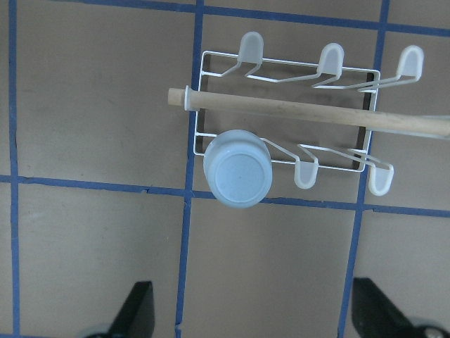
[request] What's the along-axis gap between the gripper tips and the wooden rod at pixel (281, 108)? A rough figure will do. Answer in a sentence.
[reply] The wooden rod at pixel (281, 108) lies ahead of the gripper tips, along the gripper axis, by 11 cm.
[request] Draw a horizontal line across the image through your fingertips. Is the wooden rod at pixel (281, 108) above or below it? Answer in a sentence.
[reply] In the image, the wooden rod at pixel (281, 108) is above the fingertips.
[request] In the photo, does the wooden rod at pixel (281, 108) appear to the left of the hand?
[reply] no
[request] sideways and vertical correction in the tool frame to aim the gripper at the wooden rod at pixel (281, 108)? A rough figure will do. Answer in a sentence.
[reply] To center the wooden rod at pixel (281, 108) on the tool axis, the gripper moves 3 cm to the right and 9 cm up.
